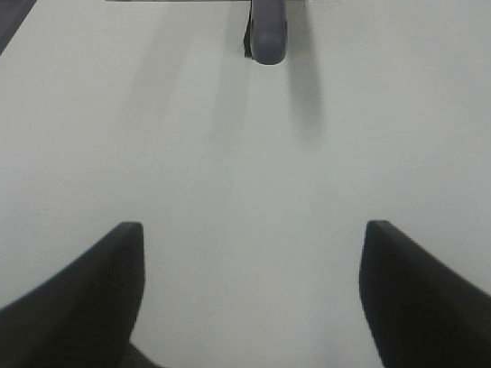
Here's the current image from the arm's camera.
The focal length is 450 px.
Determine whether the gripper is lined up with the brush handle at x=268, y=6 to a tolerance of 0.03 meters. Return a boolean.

false

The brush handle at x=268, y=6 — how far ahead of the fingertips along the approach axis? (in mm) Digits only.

262

